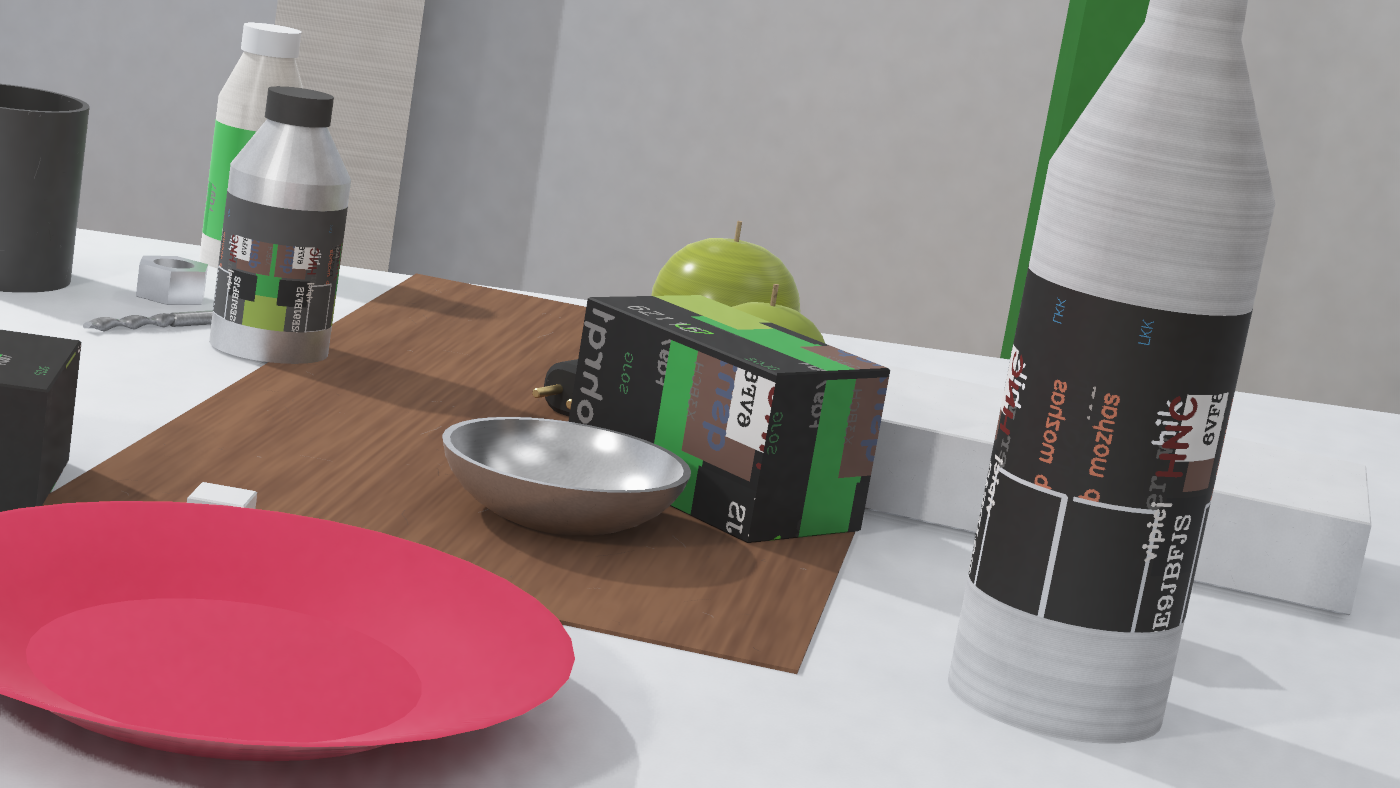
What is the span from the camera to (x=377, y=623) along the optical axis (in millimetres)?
853

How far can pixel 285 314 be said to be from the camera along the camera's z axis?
46.36 inches

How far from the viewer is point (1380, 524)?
123.3 centimetres

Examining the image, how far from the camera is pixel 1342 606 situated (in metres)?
1.07

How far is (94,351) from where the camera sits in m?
1.16

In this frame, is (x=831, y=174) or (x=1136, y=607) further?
(x=831, y=174)

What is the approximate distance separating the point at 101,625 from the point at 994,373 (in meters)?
0.71

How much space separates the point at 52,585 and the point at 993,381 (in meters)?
0.68

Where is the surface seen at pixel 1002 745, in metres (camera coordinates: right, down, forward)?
(0.100, 0.116, 0.855)

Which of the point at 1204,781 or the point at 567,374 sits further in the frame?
the point at 567,374

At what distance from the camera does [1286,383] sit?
395.3 centimetres

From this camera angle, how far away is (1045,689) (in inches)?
34.18

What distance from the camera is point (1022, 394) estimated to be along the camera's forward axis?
86.5 cm

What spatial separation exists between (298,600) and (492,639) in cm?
7.4

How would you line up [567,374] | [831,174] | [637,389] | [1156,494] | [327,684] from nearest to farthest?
1. [327,684]
2. [1156,494]
3. [637,389]
4. [567,374]
5. [831,174]

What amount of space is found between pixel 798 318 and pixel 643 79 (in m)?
3.12

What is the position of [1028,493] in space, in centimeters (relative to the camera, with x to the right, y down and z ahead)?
(11.0, 3.3, 86.3)
